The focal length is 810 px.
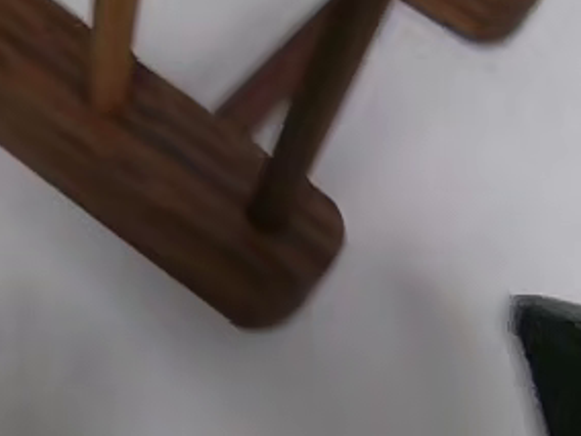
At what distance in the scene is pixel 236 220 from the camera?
142 mm

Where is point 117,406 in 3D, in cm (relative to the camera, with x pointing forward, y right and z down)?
(13.2, -2.9, 3.2)

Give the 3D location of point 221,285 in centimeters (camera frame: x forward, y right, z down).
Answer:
(14.1, -1.2, 1.2)

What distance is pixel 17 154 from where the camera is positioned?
15.3 centimetres

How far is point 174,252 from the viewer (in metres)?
0.143

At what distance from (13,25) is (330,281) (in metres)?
0.077

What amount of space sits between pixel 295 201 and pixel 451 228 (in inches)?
1.60

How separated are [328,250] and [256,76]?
0.052m

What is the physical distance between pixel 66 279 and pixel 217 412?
0.120 ft

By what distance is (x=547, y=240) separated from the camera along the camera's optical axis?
171 millimetres

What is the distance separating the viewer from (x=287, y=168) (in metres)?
0.122

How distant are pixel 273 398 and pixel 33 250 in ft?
0.169

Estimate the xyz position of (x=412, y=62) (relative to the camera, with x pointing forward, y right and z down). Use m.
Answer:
(0.192, 0.027, -0.035)

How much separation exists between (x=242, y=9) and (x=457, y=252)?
75 mm

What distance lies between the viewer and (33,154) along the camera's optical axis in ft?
0.495

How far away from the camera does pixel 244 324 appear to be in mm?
145

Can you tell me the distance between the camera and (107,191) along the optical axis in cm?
14.4

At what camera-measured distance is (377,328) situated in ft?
0.502
